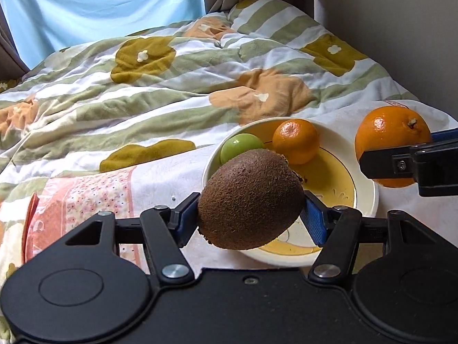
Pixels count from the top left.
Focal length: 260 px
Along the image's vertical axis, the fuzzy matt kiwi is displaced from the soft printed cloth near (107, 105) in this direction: down.
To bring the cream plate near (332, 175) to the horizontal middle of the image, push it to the left.
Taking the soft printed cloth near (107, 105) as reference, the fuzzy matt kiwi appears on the right side in the photo.
